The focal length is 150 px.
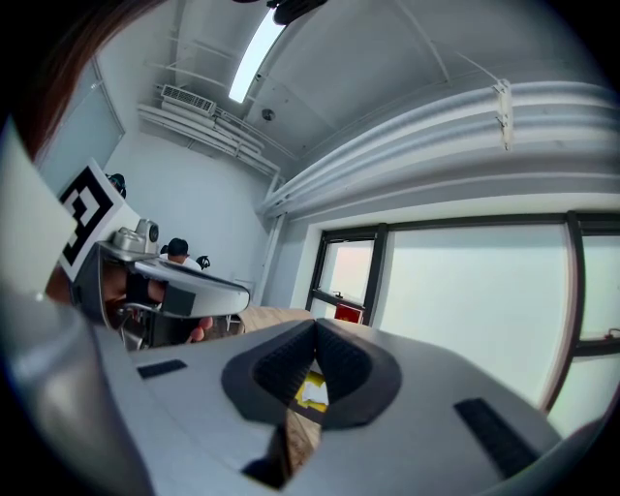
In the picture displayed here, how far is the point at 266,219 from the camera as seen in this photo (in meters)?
2.78

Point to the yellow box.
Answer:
(312, 392)

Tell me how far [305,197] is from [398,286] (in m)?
1.36

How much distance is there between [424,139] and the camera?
0.62 metres

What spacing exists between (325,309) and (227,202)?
7.819 ft

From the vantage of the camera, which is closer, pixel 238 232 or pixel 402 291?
pixel 402 291

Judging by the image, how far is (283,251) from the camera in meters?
2.45

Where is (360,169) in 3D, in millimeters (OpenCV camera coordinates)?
(365, -595, 1027)

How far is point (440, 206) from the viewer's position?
821 millimetres

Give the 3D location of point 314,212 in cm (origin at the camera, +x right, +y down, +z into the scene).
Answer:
(0.9, -46.8, 202.8)

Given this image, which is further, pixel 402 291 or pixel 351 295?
pixel 351 295

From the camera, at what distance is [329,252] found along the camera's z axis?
205.0 centimetres

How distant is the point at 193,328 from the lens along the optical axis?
0.377 feet

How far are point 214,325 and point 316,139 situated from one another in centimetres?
351.8

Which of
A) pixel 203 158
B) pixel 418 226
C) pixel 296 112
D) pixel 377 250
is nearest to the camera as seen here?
pixel 418 226

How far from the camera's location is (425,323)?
0.90m

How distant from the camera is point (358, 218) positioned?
1.43m

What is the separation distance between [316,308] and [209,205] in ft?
7.89
